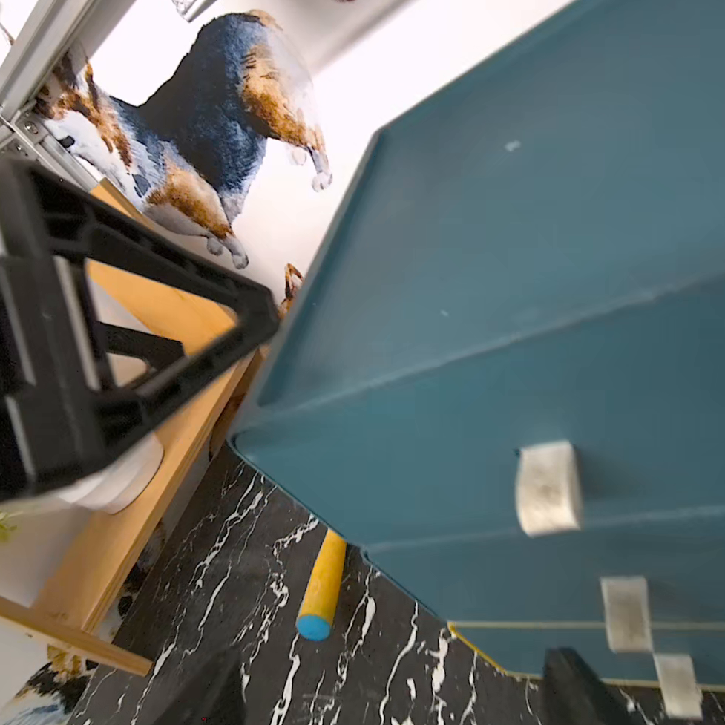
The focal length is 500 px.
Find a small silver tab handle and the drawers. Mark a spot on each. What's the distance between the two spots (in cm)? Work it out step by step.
Small silver tab handle: pixel (549, 489), depth ~ 12.2 cm
Drawers: pixel (705, 416), depth ~ 11.3 cm
Difference in the image plane ~ 3.7 cm
Depth difference = 12.2 - 11.3 = 0.9 cm
Total distance = sqrt(difference in the image plane**2 + depth difference**2) = sqrt(3.7**2 + 0.9**2) = 3.8 cm
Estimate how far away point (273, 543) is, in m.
0.49
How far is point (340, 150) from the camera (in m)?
0.53
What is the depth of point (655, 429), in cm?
12.0
